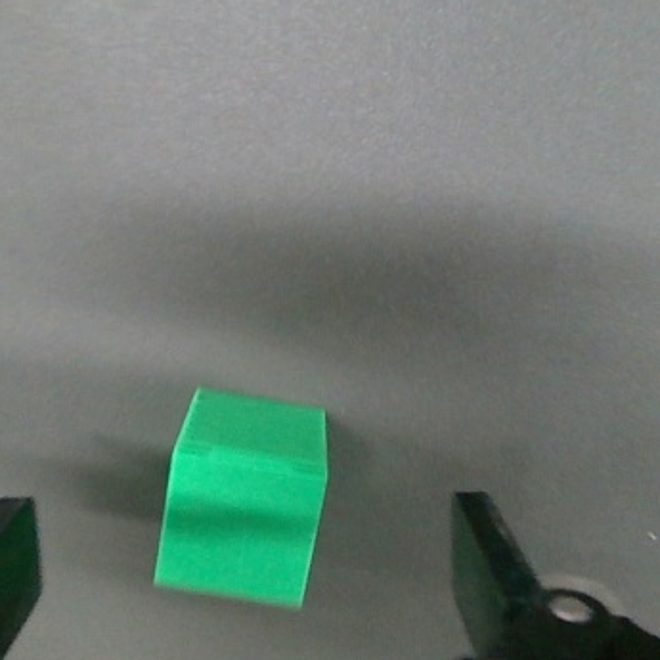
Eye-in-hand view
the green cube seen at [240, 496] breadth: 34 mm
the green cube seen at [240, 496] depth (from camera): 162 mm
